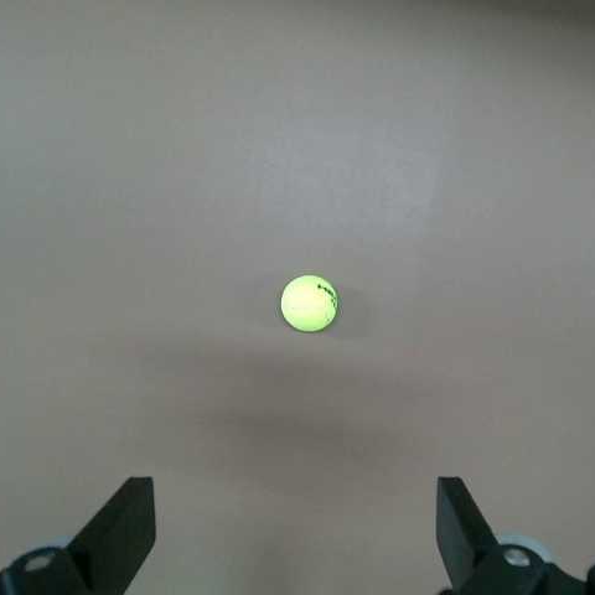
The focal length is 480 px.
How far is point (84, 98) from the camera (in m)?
0.576
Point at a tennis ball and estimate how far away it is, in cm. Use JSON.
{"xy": [308, 303], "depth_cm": 54.4}
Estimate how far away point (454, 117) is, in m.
0.576
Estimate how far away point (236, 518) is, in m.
0.630
